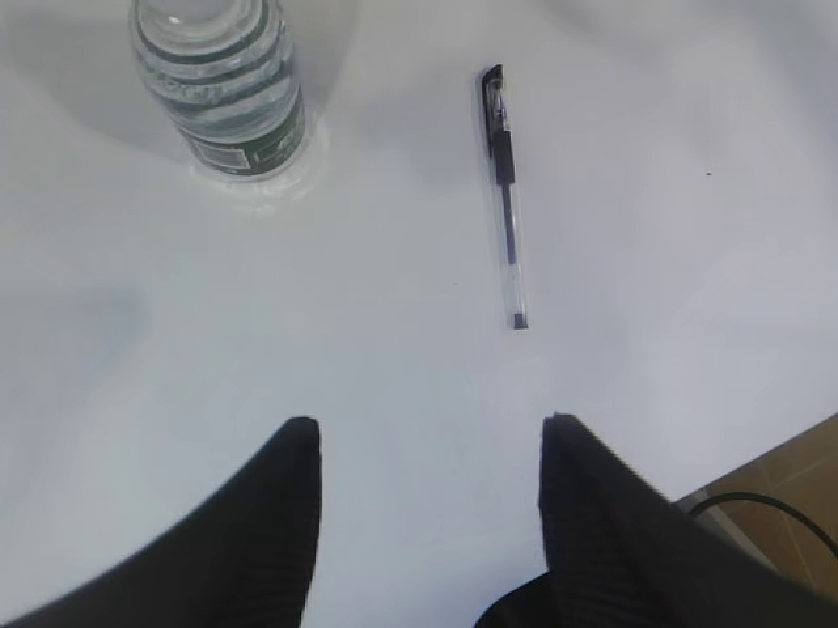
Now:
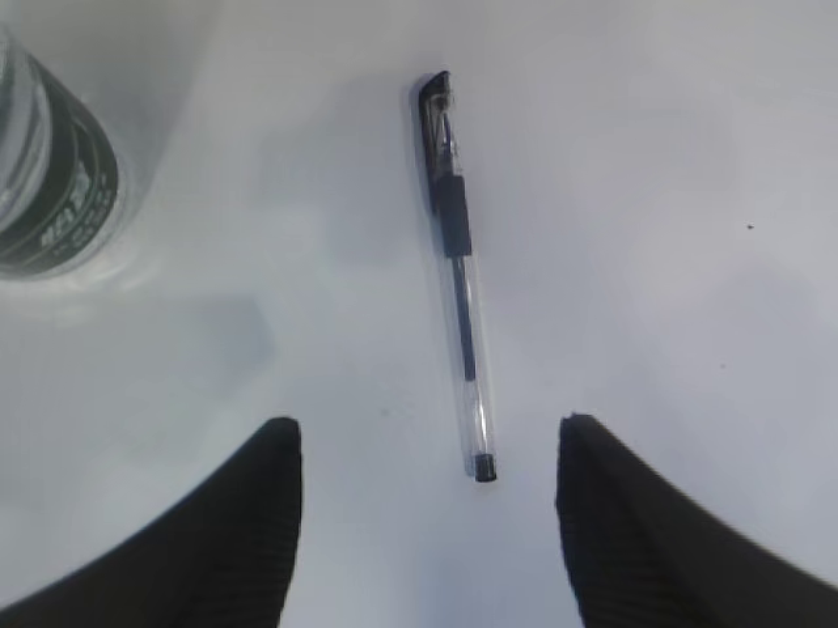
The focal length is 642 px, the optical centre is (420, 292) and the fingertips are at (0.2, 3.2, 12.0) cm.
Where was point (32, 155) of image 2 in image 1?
[287, 99]
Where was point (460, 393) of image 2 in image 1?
[504, 272]
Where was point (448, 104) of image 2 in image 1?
[501, 85]
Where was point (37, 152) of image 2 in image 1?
[289, 99]
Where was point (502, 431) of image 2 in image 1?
[532, 298]
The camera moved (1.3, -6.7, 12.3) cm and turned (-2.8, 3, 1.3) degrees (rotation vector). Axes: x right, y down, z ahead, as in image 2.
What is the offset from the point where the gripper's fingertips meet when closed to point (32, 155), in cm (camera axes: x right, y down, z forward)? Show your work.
Same point in image 1: (287, 99)
Lens distortion: small
Corrected for the turn = (287, 99) rotated by (2.8, -3, -1.3) degrees = (244, 65)
Disparity in x = 244 − 32 = 212 px
Pixels from centre = 244 − 420 = -176 px
Depth = (focal length × move right − pixels from centre × move ahead) / disparity = (642 × 1.3 − (-176) × 12.3) / 212 = (834.6 − (-2164.8)) / 212 = 2999.4 / 212 = 14.1 cm
Right of the camera = (x − centre x) × depth / focal length = (32 − 420) × 14.1 / 642 = -8.5 cm
Down from the camera = (y − centre y) × depth / focal length = (155 − 292) × 14.1 / 642 = -3.0 cm
From the fingertips = (right, down, depth) − fingertips = (-8.5, -3.0, 14.1) − (0.2, 3.2, 12.0) = (-8.7, -6.2, 2.1) cm
Between the fingers? no
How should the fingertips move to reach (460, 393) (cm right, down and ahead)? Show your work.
Same point in image 1: (504, 272)
Lens distortion: small
Corrected for the turn = (504, 272) rotated by (2.8, -3, -1.3) degrees = (469, 239)
Disparity in y = 239 − 393 = -154 px
Pixels from centre = 239 − 292 = -53 px
Depth = (focal length × move down − pixels from centre × move ahead) / disparity = (642 × (-6.7) − (-53) × 12.3) / (-154) = (-4301.4 − (-651.9)) / (-154) = -3649.5 / (-154) = 23.7 cm
Right of the camera = (x − centre x) × depth / focal length = (460 − 420) × 23.7 / 642 = 1.5 cm
Down from the camera = (y − centre y) × depth / focal length = (393 − 292) × 23.7 / 642 = 3.7 cm
From the fingertips = (right, down, depth) − fingertips = (1.5, 3.7, 23.7) − (0.2, 3.2, 12.0) = (1.3, 0.5, 11.7) cm
Between the fingers? no
